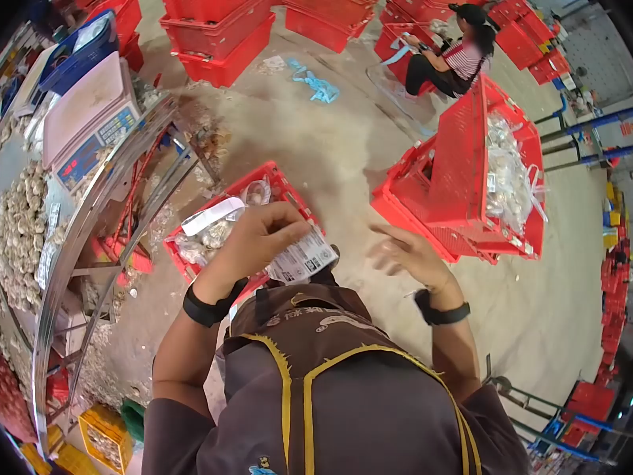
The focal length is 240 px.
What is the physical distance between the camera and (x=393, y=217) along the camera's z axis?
129.2 centimetres

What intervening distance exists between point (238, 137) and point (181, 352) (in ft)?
4.47

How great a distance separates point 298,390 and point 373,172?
153.8 centimetres

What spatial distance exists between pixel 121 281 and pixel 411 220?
1.76m

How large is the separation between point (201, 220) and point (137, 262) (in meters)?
0.64

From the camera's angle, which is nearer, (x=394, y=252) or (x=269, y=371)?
(x=269, y=371)

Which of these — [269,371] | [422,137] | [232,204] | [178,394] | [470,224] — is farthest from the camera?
[422,137]

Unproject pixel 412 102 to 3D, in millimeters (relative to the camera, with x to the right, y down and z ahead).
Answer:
(774, -1101, 1641)

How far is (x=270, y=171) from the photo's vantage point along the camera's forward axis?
105.9 cm

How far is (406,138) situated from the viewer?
1611 millimetres

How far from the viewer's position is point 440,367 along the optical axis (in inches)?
13.58

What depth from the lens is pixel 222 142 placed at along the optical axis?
4.294 feet

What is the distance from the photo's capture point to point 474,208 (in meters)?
0.57

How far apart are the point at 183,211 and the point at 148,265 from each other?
39.7 centimetres

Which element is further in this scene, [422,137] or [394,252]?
[422,137]

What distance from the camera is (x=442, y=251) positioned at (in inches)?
49.20

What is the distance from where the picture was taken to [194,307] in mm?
261

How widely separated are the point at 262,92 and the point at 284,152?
17.48 inches

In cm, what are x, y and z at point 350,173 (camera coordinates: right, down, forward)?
(21.3, -40.7, 150.8)

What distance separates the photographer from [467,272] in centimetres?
169.6

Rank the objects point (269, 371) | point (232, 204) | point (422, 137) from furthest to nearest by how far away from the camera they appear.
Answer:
point (422, 137) > point (232, 204) > point (269, 371)

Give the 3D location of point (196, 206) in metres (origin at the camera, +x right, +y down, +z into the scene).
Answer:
(-0.696, -0.182, 1.285)

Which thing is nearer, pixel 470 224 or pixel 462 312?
pixel 462 312
